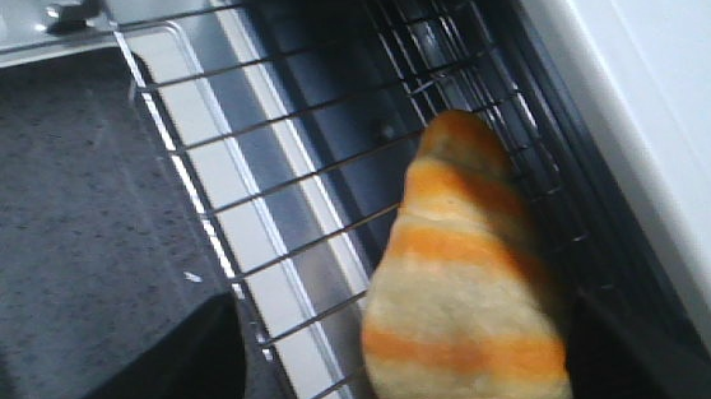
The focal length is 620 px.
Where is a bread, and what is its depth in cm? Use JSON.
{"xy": [463, 343], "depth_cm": 19.7}
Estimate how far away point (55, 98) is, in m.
0.261
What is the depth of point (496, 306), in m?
0.205
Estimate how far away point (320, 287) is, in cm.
25.8
